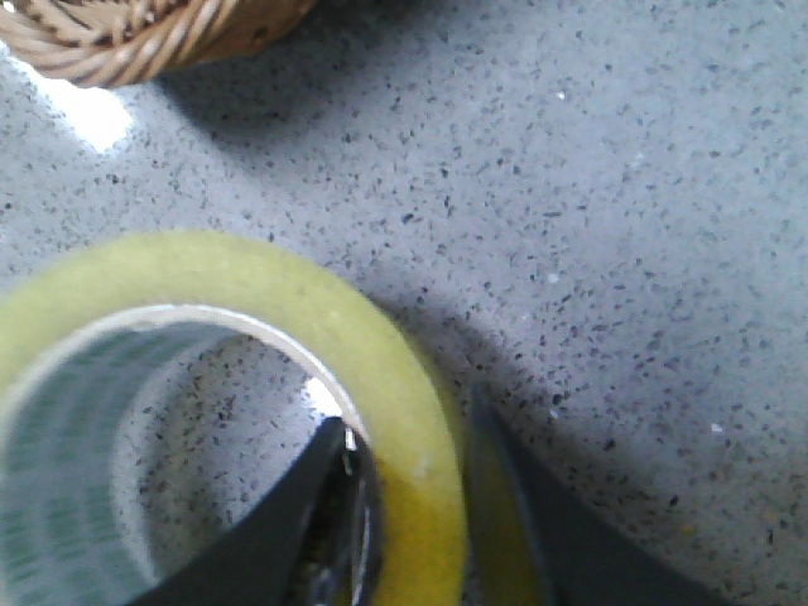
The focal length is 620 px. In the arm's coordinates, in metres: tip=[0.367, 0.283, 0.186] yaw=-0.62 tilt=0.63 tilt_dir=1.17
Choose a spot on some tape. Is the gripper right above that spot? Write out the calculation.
Tape: pixel (128, 302)
Going straight down, the gripper lands at: (415, 459)
Gap right in the picture ≈ -0.050 m
Gap up in the picture ≈ 0.028 m
Picture right, in the arm's axes = (cos(yaw), sin(yaw)) = (cos(-0.62), sin(-0.62)) = (0.814, -0.581)
Picture up, in the arm's axes = (-sin(yaw), cos(yaw)) = (0.581, 0.814)
Move = gap right * picture right + gap up * picture up = -0.050 * (0.814, -0.581) + 0.028 * (0.581, 0.814) = (-0.024, 0.052) m
New position = tip + move = (0.367, 0.283) + (-0.024, 0.052) = (0.343, 0.335) m
Distance to move = sqrt((-0.024)^2 + 0.052^2) = 0.057 m
Lined up (within 0.02 m)? 0.057 >= 0.02, so no
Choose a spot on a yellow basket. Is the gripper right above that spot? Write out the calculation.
Yellow basket: pixel (91, 43)
Going straight down, the gripper lands at: (415, 459)
Gap right in the picture ≈ -0.071 m
Gap up in the picture ≈ 0.092 m
Picture right, in the arm's axes = (cos(yaw), sin(yaw)) = (cos(-0.62), sin(-0.62)) = (0.814, -0.581)
Picture up, in the arm's axes = (-sin(yaw), cos(yaw)) = (0.581, 0.814)
Move = gap right * picture right + gap up * picture up = -0.071 * (0.814, -0.581) + 0.092 * (0.581, 0.814) = (-0.004, 0.116) m
New position = tip + move = (0.367, 0.283) + (-0.004, 0.116) = (0.363, 0.399) m
Distance to move = sqrt((-0.004)^2 + 0.116^2) = 0.116 m
Lined up (within 0.02 m)? 0.116 >= 0.02, so no
